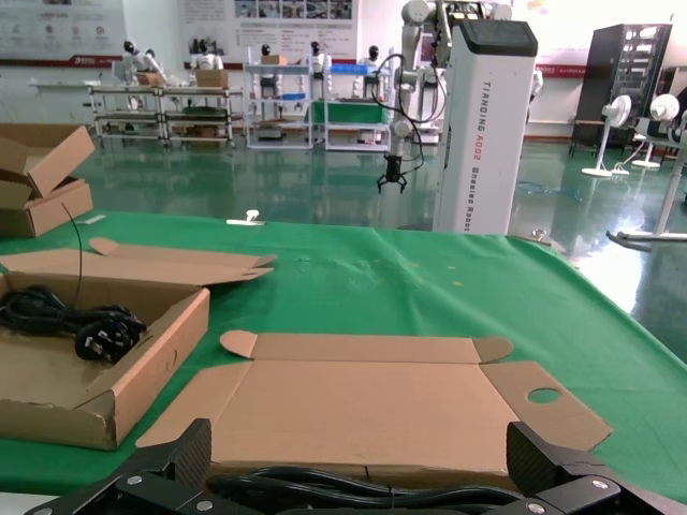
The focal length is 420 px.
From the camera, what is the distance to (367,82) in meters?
4.93

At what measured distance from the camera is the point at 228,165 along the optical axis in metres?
4.57

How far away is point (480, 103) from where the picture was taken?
57.03 inches

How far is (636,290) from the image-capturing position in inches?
84.46

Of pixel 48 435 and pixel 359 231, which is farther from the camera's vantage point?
pixel 359 231

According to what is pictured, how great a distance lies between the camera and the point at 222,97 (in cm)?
525.7

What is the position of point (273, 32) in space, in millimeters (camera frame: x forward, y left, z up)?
(5541, 960, 3009)

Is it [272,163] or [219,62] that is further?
[219,62]

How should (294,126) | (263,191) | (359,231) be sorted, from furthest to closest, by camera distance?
(294,126), (263,191), (359,231)

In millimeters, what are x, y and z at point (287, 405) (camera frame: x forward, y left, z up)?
(334, 46, -116)

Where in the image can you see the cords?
(344, 488)

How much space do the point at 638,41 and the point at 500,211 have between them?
177.64 inches

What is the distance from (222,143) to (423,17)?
4.33 metres

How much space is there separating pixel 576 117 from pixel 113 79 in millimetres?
6313

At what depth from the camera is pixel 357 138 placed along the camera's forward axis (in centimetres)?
528.0

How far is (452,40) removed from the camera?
4.987ft

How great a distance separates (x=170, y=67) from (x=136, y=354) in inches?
257.83

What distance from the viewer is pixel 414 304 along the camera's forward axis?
533 millimetres
